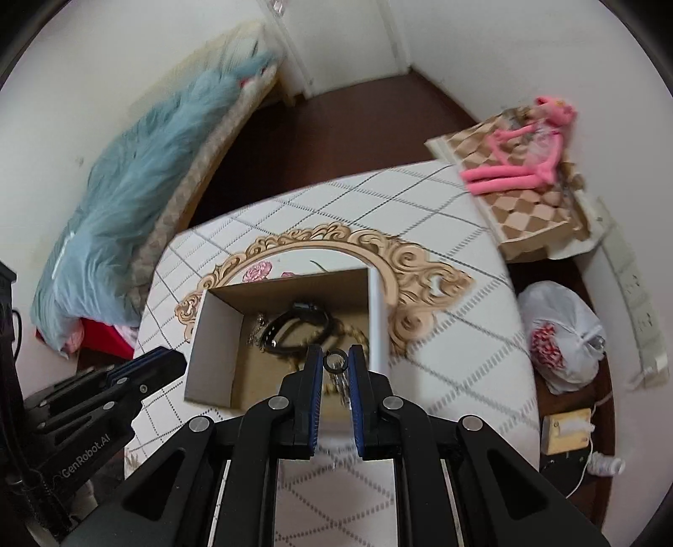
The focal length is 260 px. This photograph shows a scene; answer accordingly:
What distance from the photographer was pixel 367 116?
1337 mm

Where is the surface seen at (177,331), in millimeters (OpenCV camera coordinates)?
(-238, 69, 338)

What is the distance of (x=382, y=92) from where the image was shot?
1.494m

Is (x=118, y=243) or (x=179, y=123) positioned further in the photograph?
(x=179, y=123)

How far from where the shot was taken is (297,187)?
1159mm

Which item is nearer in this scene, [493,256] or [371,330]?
[371,330]

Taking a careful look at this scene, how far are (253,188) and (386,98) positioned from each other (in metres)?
1.107

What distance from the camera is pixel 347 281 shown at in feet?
0.716

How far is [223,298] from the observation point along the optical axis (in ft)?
0.870

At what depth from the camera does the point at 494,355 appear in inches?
7.68

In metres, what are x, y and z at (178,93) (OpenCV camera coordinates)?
(-1.135, -1.407, 1.236)

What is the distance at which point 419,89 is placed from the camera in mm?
1387

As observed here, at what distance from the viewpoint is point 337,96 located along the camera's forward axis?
66.03 inches

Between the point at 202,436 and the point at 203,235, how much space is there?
0.446 metres

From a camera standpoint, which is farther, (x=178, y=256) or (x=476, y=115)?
(x=476, y=115)

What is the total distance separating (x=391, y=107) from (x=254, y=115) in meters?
1.306

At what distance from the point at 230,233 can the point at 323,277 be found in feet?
0.844

